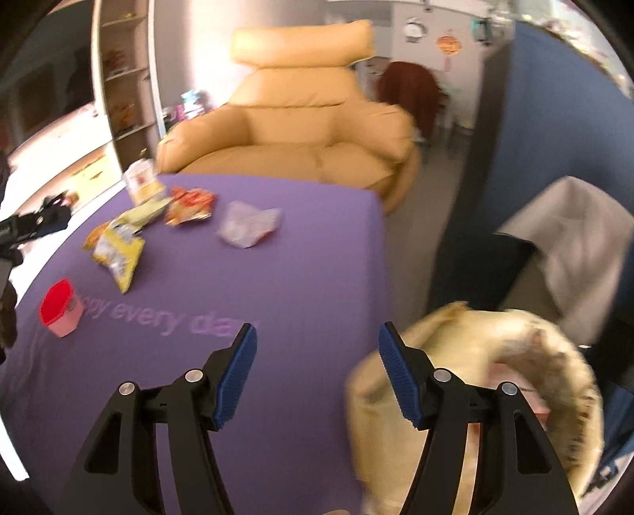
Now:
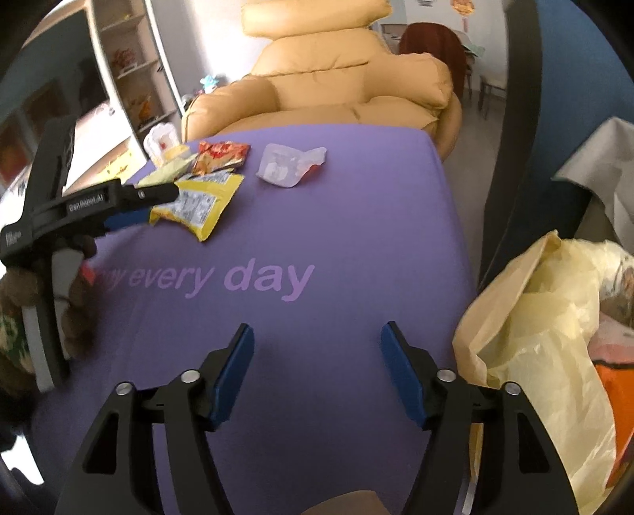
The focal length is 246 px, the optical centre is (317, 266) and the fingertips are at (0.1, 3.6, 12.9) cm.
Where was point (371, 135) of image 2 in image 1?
[323, 197]
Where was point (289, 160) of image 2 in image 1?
[247, 219]
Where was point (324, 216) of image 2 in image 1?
[269, 278]
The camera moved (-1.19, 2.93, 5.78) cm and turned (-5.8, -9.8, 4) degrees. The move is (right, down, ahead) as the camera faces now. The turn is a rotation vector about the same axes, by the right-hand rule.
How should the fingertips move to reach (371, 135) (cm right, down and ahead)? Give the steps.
Same point in image 1: (323, 197)
Lens distortion: too large to triangulate
Depth ~ 28.4 cm
Right of the camera ~ 7.1 cm
Down from the camera ~ -17.2 cm
Offset = (right, down, depth) - fingertips = (7.1, -17.2, 28.4) - (0.1, 3.6, 12.9) = (7.0, -20.8, 15.5) cm
Would the fingertips close on that exact spot? no
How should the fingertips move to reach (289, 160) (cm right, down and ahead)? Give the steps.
Same point in image 1: (247, 219)
Lens distortion: too large to triangulate
Depth ~ 25.6 cm
Right of the camera ~ -3.2 cm
Down from the camera ~ -11.9 cm
Offset = (right, down, depth) - fingertips = (-3.2, -11.9, 25.6) - (0.1, 3.6, 12.9) = (-3.3, -15.5, 12.7) cm
Would the fingertips close on that exact spot? no
